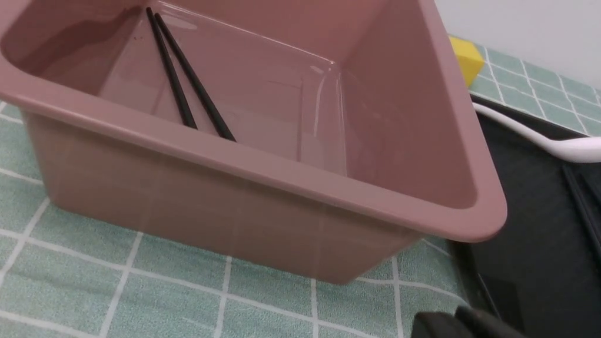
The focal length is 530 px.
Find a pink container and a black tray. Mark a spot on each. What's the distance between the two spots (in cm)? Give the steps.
Pink container: pixel (321, 136), depth ≈ 40.1 cm
Black tray: pixel (535, 280), depth ≈ 35.6 cm
Gap across the image ≈ 17.1 cm
Depth gap = 40.1 - 35.6 = 4.5 cm
Total distance = √(gap across the image² + depth gap²) = √(17.1² + 4.5²) = 17.7 cm
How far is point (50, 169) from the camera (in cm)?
24.4
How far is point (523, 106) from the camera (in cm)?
56.7
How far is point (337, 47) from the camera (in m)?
0.464
